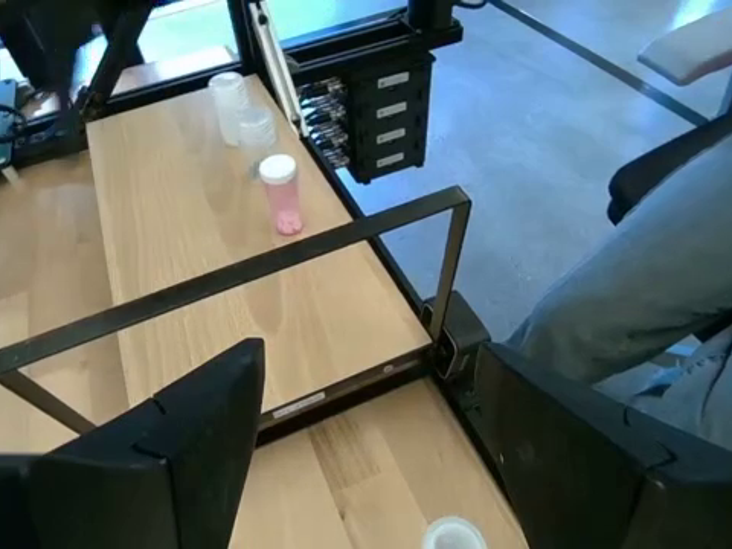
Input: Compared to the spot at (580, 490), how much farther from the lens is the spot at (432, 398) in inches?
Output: The spot at (432, 398) sits 11.2 inches further back.
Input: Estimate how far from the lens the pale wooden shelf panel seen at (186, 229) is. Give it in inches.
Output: The camera is 16.2 inches from the pale wooden shelf panel seen at (186, 229).
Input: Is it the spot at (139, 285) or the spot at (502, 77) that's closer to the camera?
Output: Closer: the spot at (139, 285)
